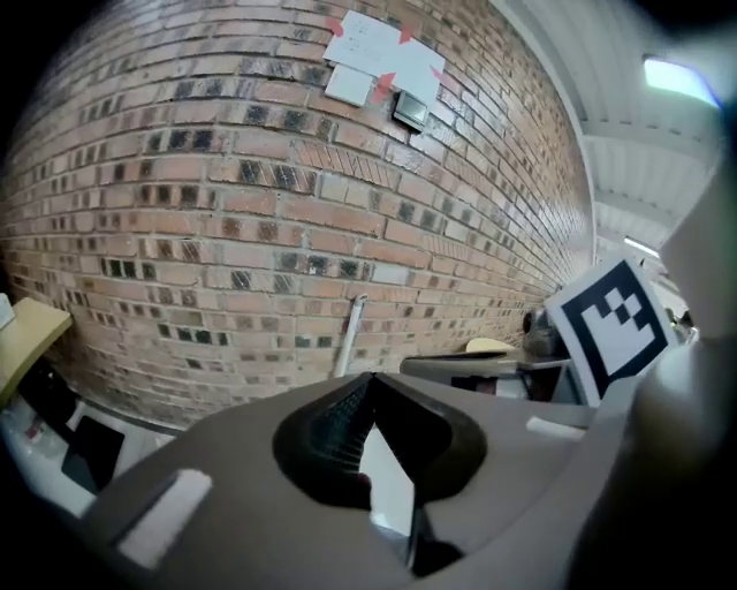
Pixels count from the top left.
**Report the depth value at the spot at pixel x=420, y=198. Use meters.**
Approximately 0.421m

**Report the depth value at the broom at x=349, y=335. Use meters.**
Approximately 0.504m

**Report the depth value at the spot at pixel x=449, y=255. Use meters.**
Approximately 0.544m

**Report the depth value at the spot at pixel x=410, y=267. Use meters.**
Approximately 0.509m

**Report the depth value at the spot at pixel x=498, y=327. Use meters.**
Approximately 0.980m

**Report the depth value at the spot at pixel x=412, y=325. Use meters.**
Approximately 0.627m

